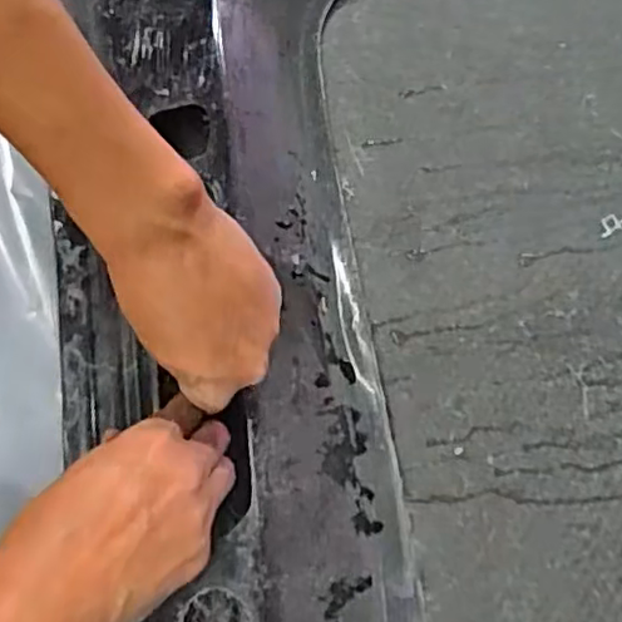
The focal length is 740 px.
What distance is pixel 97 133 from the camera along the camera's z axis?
0.980 feet

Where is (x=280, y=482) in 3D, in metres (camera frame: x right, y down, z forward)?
(-0.018, 0.085, 0.412)

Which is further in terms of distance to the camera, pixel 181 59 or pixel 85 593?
pixel 181 59

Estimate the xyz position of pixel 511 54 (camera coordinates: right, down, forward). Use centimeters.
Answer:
(14.3, -18.8, 52.7)

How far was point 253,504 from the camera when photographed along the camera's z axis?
15.88 inches

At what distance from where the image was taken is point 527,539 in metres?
0.463

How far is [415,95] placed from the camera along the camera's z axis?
52.4cm

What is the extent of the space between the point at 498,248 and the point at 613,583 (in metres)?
0.195

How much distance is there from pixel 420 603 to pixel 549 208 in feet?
0.819

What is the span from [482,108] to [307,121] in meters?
0.123

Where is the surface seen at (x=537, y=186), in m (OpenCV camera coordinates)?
(0.148, -0.087, 0.502)

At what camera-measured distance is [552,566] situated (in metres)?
0.460

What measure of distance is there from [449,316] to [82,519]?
25.4cm

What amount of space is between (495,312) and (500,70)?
0.579ft

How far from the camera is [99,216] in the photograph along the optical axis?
12.81 inches

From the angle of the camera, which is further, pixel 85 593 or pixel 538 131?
pixel 538 131

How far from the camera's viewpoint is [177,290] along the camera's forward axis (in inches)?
13.84

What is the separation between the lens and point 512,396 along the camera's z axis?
1.587ft

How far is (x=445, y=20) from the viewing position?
1.765 feet

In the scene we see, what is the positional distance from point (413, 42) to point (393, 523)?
329mm
